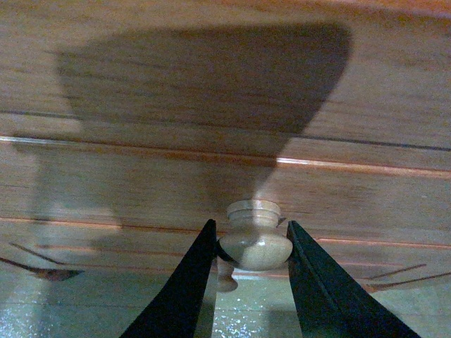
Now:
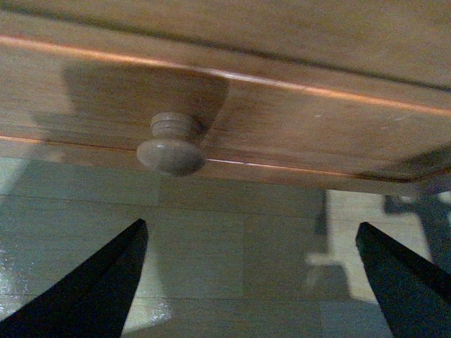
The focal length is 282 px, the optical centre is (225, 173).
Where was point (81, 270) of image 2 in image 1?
on the gripper
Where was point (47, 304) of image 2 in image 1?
on the gripper
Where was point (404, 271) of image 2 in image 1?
on the gripper
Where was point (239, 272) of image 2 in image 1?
out of view
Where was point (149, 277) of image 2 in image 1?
out of view
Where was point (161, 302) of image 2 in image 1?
out of view
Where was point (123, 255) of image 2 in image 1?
on the gripper
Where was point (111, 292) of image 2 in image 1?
on the gripper
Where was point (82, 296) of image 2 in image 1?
on the gripper
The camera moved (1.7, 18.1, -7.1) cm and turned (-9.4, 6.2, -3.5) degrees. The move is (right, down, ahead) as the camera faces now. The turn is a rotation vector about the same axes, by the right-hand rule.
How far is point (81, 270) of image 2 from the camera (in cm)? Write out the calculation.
Same point in image 1: it moves with the camera, so can't triangulate
Depth ~ 7.3 cm
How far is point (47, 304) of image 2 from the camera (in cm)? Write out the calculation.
Same point in image 1: it moves with the camera, so can't triangulate
Depth ~ 6.2 cm
